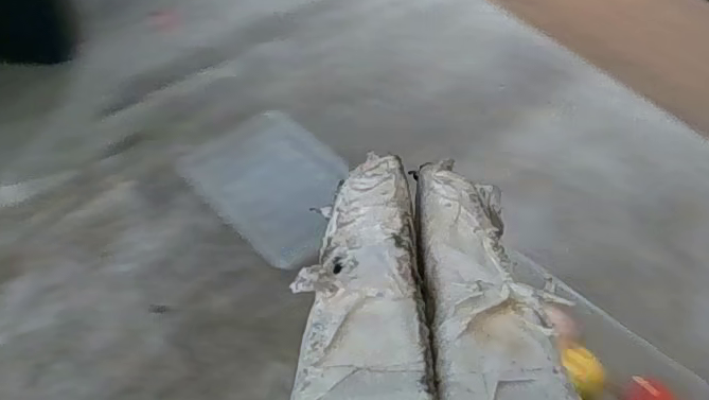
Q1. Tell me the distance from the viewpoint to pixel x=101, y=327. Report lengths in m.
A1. Around 0.840 m

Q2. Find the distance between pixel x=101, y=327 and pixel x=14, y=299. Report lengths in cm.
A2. Around 13.5 cm

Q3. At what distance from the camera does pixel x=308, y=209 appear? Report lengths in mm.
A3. Around 946 mm

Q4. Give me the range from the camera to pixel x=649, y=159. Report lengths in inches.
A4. Around 38.7 in

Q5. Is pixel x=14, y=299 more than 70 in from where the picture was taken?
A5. No

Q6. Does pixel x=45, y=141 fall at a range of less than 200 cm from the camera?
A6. Yes

